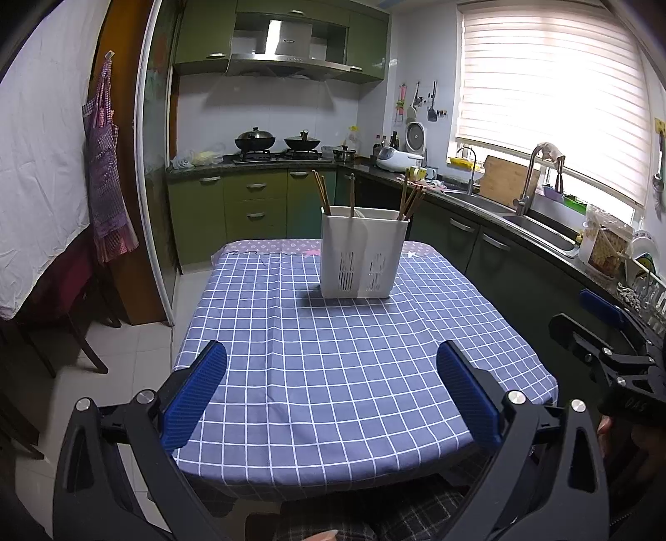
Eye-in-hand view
<question>Grasp planning: width of the white utensil holder, in m? No need to be exact.</question>
<answer>0.14</answer>
<question>I need the actual distance from the blue checked cloth at x=331, y=395 to the white utensil holder at x=361, y=250, not the on-screen one. Give it in m. No need to be exact.</question>
<answer>0.24</answer>
<question>The blue checked cloth or the white utensil holder, farther from camera?</question>
<answer>white utensil holder</answer>
